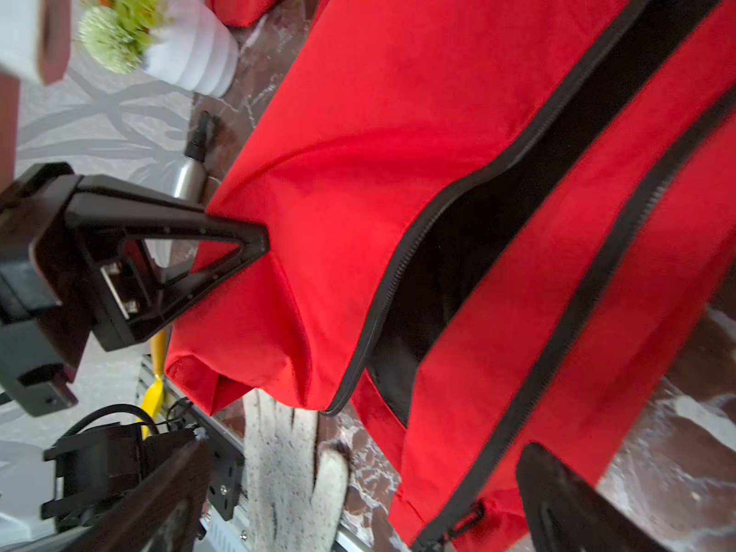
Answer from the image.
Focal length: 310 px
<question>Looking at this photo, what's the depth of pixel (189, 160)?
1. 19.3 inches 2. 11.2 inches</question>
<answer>1.</answer>
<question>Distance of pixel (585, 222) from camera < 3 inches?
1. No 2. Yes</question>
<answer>1.</answer>
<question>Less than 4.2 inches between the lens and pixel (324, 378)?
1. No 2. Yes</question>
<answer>1.</answer>
